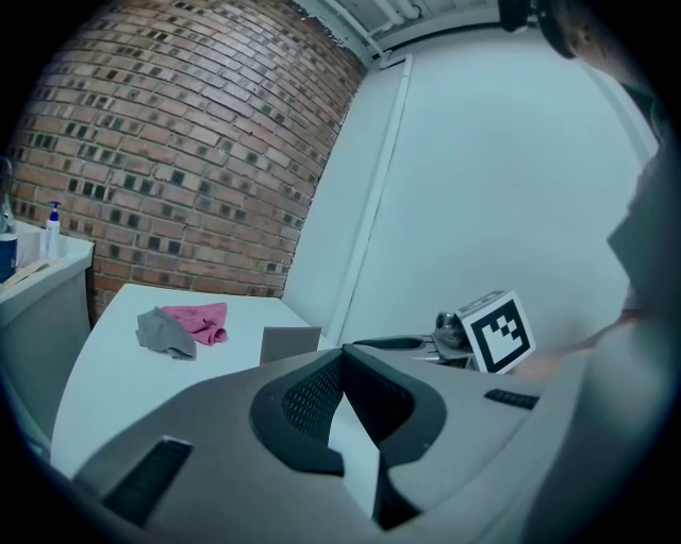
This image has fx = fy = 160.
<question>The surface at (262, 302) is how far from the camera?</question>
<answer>Depth: 61.3 centimetres.</answer>
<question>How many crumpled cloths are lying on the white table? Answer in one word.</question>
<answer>Two</answer>
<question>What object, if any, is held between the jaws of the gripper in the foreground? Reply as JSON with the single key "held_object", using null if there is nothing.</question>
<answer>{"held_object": null}</answer>
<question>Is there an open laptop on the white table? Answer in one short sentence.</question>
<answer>No, there is no laptop on the table.</answer>
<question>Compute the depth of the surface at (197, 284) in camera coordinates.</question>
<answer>Somewhere near 50.2 centimetres.</answer>
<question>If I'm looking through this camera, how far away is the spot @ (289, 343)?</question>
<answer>Roughly 18.8 centimetres from the viewpoint.</answer>
